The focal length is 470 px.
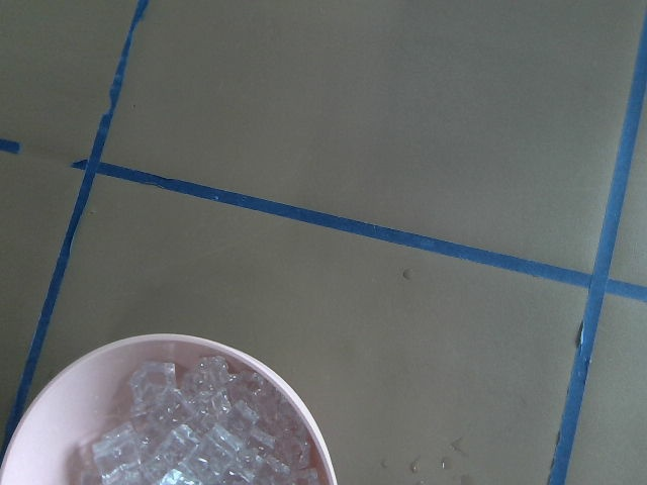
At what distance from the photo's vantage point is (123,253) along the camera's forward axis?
38.0 centimetres

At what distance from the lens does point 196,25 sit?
1.293 ft

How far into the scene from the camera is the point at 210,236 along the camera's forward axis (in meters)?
0.372

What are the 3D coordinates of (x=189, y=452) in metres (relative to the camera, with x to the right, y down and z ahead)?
(-0.086, 0.135, 0.298)

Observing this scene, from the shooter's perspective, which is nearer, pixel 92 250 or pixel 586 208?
pixel 586 208

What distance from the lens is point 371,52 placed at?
0.371 m

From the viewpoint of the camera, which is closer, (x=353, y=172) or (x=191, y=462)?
(x=191, y=462)

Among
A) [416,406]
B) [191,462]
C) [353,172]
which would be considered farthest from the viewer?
[353,172]

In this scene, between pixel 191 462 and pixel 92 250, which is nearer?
pixel 191 462

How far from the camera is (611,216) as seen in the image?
334mm

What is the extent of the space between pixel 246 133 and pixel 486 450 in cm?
29.7

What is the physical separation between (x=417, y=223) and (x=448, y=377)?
114 millimetres

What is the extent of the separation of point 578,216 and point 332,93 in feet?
0.678

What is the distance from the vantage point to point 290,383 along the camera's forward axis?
13.80 inches

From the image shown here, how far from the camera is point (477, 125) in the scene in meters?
0.354

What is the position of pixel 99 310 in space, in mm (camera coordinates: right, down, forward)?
(-182, 56, 377)

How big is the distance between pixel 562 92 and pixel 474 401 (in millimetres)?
237

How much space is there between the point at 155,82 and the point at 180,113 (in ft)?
0.121

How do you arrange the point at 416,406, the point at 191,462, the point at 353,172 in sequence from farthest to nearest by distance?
the point at 353,172 > the point at 416,406 > the point at 191,462

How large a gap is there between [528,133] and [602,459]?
234mm

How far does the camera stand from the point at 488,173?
1.144 feet

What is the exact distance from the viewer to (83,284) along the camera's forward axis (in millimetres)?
382

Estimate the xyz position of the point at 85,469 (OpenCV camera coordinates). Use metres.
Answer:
(-0.161, 0.154, 0.313)
